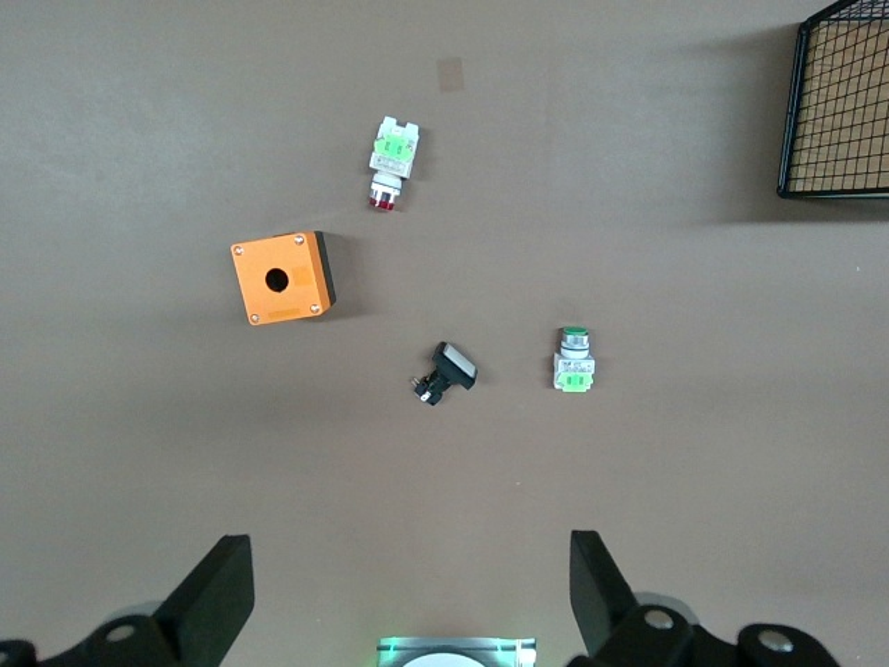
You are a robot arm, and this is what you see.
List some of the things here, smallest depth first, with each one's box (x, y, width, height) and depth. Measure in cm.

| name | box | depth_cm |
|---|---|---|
| white push button with red tip | [369, 117, 50, 94] | 50.3 |
| orange control box | [231, 232, 105, 93] | 50.8 |
| black wire mesh basket | [778, 0, 111, 197] | 51.1 |

